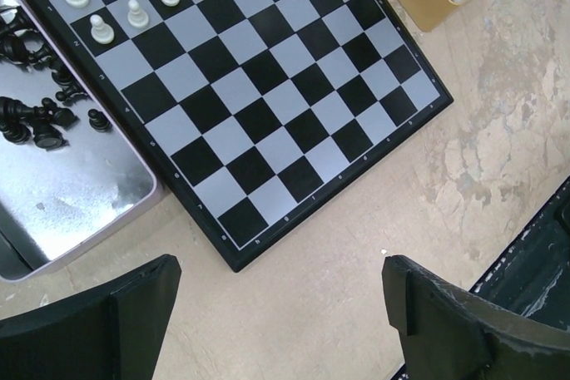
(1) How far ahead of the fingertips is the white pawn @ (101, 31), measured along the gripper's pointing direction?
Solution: about 0.206 m
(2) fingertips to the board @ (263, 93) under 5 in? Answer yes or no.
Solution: no
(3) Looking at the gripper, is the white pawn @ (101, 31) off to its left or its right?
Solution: left
